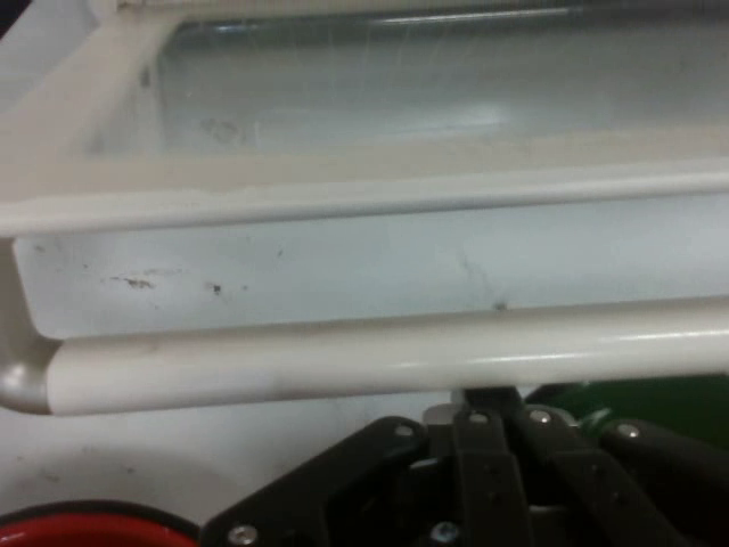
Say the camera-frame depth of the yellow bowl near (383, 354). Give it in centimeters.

not in the image

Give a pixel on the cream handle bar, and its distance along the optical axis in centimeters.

(376, 357), 16.9 centimeters

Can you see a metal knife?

no

